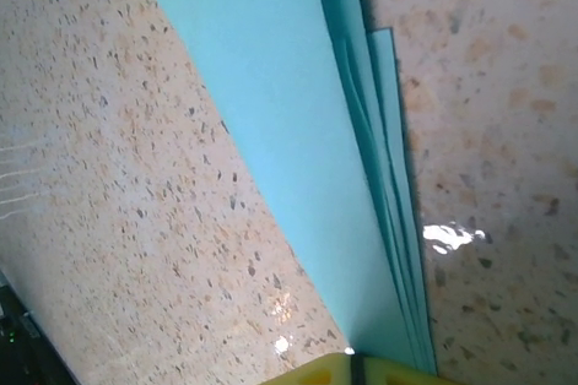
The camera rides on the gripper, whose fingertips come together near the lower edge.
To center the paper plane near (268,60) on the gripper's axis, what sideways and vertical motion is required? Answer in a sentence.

In the plane normal to the approach direction, the tool must move to align with the paper plane near (268,60) by 1.6 centimeters left and 5.7 centimeters up.

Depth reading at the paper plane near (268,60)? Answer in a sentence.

Along the camera's viewing axis, the paper plane near (268,60) is 8.2 centimeters out.

